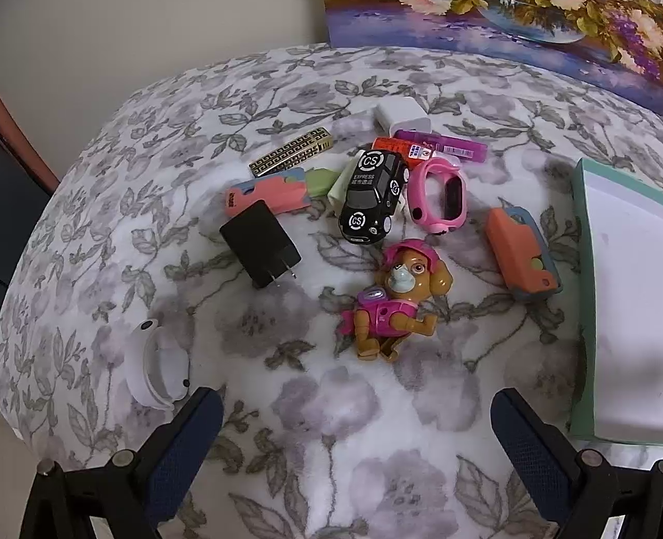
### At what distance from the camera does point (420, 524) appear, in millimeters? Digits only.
136

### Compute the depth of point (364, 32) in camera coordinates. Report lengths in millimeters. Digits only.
394

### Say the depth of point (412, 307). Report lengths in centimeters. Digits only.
18.0

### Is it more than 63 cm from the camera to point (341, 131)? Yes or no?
No

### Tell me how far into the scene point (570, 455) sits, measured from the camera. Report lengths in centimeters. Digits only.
5.5

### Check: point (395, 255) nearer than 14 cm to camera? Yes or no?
No

